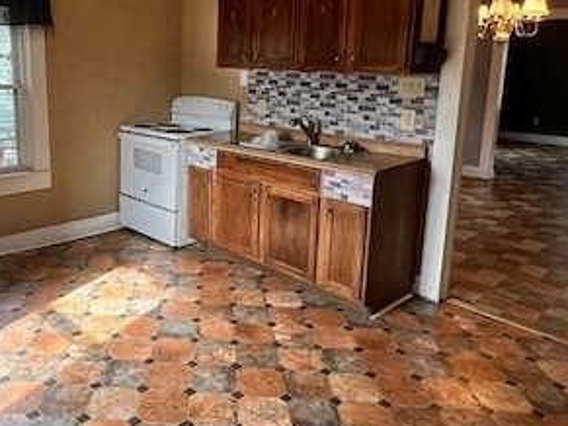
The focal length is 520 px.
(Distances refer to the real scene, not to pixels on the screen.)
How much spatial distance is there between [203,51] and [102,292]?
230 cm

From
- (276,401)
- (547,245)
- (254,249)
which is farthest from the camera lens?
(547,245)

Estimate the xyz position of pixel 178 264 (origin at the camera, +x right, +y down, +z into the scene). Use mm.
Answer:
(-788, 362, 3727)

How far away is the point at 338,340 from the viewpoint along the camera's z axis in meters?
2.96

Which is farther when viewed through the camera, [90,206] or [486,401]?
[90,206]

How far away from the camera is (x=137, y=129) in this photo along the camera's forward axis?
403cm

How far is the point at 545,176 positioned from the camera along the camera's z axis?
7563 millimetres

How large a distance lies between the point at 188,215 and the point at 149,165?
513 millimetres

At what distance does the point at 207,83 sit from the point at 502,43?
13.4ft

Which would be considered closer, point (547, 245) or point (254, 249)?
point (254, 249)

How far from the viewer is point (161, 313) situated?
3.01m

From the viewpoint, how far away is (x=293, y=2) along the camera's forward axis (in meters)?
3.40

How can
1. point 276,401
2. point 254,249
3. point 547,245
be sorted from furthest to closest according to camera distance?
point 547,245 → point 254,249 → point 276,401

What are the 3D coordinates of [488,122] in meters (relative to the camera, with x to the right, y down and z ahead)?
(2.45, -1.18, 7.05)

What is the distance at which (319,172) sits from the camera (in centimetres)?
318

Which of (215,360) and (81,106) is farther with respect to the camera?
(81,106)

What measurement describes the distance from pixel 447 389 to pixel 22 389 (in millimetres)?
1919

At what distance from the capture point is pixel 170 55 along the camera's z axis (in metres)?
4.44

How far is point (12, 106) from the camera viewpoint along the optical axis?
349 cm

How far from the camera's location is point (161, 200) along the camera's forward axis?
13.0 ft

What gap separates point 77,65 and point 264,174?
1735 millimetres

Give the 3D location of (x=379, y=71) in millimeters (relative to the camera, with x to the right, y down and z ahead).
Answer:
(516, -830, 3094)

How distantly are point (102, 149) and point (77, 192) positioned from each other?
0.41 meters
